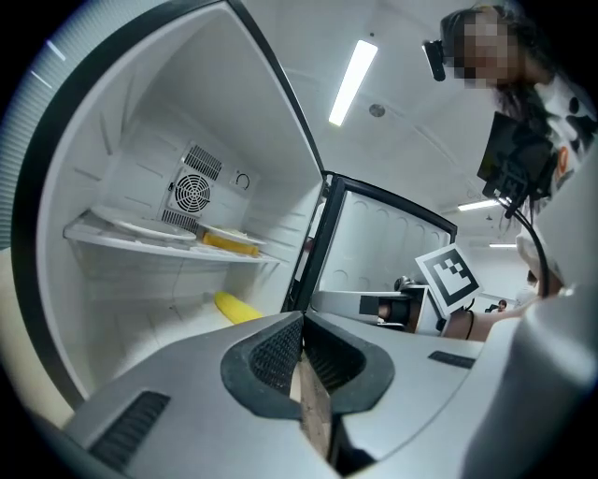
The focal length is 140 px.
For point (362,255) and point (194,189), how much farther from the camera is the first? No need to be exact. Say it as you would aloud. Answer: seven centimetres
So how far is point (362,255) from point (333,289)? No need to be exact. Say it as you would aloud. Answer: ten centimetres
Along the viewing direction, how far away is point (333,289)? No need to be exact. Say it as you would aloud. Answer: thirty-one centimetres
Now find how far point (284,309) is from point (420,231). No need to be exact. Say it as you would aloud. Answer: forty-one centimetres
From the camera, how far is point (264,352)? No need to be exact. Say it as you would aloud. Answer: six centimetres
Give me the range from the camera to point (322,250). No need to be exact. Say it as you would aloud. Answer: thirty-two centimetres
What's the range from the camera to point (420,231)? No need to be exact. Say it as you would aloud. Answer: thirty-one centimetres
